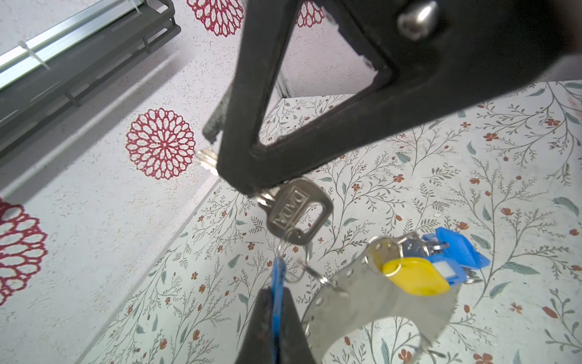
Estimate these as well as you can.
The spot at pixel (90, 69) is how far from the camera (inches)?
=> Roughly 12.1 in
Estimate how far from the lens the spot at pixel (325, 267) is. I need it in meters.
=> Roughly 0.354 m
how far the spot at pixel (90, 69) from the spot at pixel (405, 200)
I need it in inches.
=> Roughly 22.2 in
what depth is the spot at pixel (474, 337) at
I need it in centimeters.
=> Roughly 25.4 cm
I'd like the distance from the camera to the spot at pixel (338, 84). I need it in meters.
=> Roughly 0.700 m
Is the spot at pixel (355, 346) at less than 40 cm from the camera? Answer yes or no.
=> Yes
